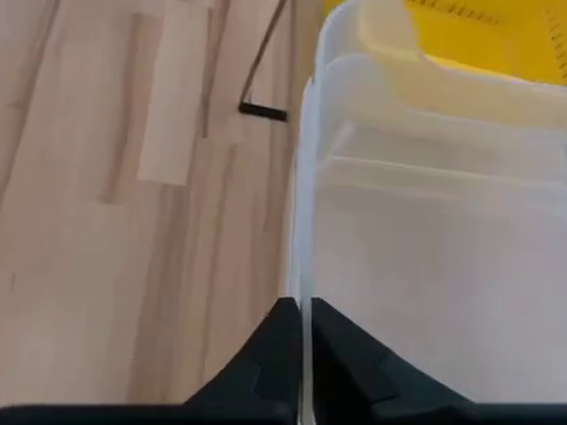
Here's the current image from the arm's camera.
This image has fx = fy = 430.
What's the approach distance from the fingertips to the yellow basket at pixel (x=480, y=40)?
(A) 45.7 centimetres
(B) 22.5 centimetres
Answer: (B)
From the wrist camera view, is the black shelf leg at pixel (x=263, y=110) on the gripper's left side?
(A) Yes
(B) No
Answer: (A)
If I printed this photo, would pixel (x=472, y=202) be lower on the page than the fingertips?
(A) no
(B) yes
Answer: (A)
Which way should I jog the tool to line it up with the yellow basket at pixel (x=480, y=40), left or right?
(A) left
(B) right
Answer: (B)
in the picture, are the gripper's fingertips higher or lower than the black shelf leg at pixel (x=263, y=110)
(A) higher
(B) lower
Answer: (B)
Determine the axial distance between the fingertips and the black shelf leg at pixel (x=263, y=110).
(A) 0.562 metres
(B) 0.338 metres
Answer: (B)
